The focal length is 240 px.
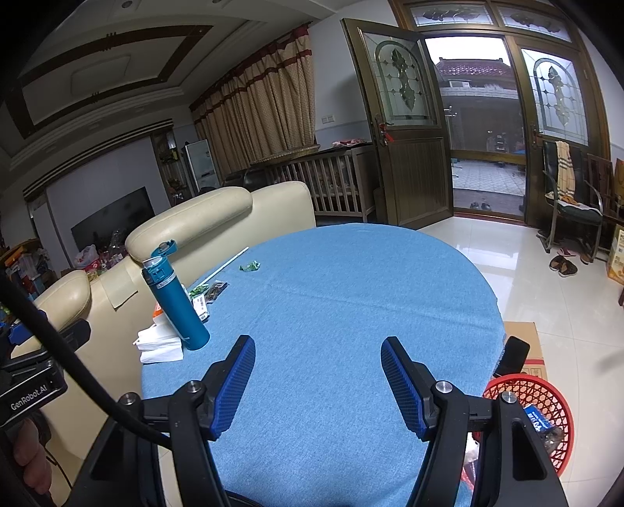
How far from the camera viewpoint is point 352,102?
7.367 ft

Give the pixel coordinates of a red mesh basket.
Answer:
[546,413]

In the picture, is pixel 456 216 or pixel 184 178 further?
pixel 184 178

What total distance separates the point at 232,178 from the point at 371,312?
4195mm

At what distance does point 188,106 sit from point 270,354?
558.7cm

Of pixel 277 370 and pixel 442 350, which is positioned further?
pixel 277 370

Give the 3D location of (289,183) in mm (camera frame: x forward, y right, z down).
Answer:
(1139, -133, -459)

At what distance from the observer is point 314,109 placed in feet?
8.364

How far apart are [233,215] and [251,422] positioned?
76.0 cm

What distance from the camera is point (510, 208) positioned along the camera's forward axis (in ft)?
6.813

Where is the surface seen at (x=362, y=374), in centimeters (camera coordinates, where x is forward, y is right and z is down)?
(34.2, 7.2, 15.4)

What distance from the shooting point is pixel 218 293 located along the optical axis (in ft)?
2.154

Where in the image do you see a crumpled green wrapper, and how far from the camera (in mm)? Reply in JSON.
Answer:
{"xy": [250, 266], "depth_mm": 751}

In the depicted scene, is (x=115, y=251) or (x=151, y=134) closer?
(x=115, y=251)

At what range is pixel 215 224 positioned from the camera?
0.809 m

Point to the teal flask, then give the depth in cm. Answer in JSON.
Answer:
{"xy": [176, 300], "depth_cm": 41.5}

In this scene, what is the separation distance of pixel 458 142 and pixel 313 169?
1644 millimetres

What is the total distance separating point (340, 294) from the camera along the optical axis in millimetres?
536

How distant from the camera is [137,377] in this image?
63.3 centimetres

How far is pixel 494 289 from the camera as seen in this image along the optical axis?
4.061 ft

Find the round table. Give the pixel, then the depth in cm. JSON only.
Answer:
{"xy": [351, 312], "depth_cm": 47.6}
